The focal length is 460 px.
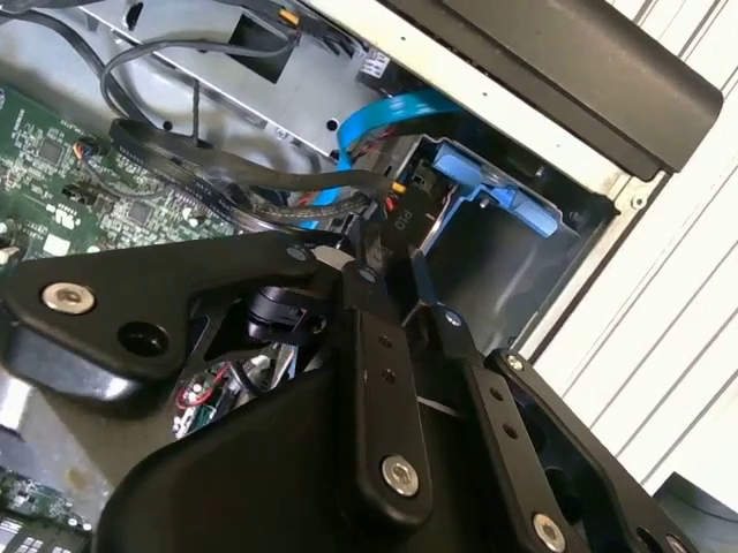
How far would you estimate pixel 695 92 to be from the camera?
139 millimetres

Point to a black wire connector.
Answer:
[398,220]

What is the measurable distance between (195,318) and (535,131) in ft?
0.361

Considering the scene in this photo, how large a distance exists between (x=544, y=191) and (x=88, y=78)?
10.77 inches

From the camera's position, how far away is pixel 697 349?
35.1cm

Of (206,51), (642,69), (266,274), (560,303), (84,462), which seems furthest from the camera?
(206,51)

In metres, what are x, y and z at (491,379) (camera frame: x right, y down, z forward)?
(0.028, 0.023, 0.101)

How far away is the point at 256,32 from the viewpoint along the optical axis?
0.188 metres

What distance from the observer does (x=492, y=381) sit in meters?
0.100

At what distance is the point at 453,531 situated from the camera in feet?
0.224

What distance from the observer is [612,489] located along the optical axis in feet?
0.280

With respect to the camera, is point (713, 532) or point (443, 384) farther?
point (713, 532)

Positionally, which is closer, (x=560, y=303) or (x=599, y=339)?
(x=560, y=303)

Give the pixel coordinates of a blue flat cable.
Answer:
(386, 121)

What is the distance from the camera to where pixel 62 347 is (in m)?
0.061

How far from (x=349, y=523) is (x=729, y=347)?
407mm

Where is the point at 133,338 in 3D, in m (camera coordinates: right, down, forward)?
(-0.036, 0.010, 0.070)

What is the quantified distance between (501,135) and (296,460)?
0.399ft

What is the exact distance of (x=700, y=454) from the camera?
0.515 m
